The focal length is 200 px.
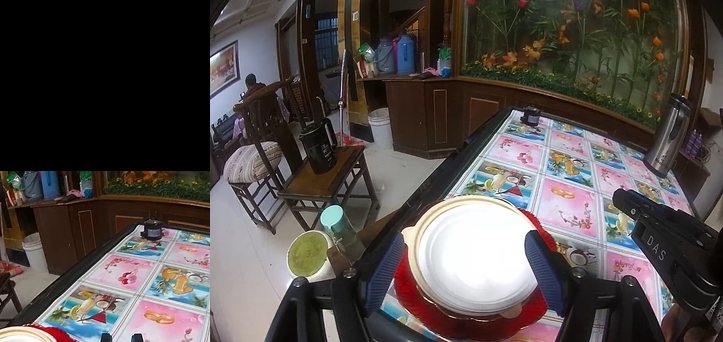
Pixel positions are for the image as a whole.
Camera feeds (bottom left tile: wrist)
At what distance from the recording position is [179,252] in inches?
20.33

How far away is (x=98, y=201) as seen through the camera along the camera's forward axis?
4.846 feet

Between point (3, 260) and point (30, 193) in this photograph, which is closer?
point (30, 193)

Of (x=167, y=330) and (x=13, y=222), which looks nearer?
(x=167, y=330)

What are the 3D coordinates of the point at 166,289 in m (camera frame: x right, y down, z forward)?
(0.124, 0.065, 0.377)

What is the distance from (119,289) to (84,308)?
0.278 feet

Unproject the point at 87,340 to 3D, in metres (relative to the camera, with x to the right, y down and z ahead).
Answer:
(-0.029, 0.130, 0.287)

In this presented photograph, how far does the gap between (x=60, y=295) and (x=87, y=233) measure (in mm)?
1222

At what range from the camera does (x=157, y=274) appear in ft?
1.404

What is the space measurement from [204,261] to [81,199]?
117.7cm

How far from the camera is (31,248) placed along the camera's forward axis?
188.2 cm

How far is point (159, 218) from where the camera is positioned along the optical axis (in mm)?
1323

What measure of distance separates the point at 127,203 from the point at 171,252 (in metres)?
0.943

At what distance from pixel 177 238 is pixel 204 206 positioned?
707mm

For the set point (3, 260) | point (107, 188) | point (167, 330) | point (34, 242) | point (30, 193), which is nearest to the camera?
point (167, 330)

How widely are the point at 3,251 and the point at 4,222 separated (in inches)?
15.64

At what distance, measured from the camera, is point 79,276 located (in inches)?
17.91

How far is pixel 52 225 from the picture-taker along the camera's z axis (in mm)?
1617

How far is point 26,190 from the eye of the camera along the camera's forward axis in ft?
5.375

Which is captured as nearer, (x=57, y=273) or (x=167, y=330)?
(x=167, y=330)

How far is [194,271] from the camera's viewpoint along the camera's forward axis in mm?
428

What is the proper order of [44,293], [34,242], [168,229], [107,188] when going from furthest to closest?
[34,242], [107,188], [168,229], [44,293]

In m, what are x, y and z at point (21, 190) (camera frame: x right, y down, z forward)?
(-0.771, -0.644, 1.651)
